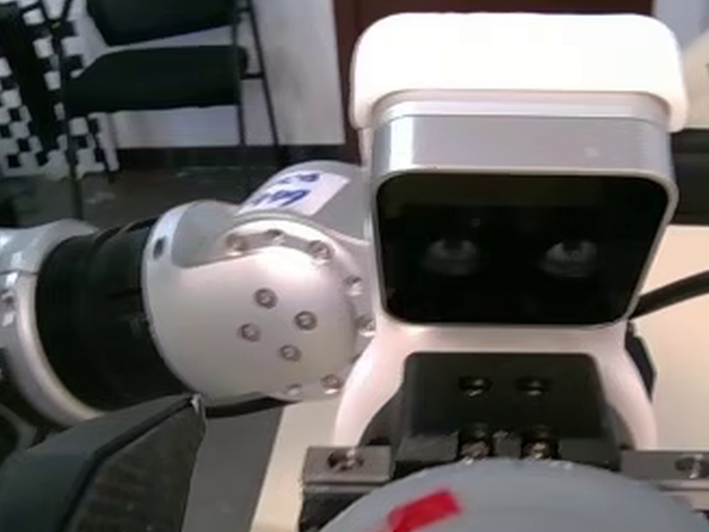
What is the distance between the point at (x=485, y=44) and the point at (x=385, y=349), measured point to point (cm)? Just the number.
6.1

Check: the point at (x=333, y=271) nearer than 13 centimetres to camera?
no

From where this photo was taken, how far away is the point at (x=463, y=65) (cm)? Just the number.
12.7

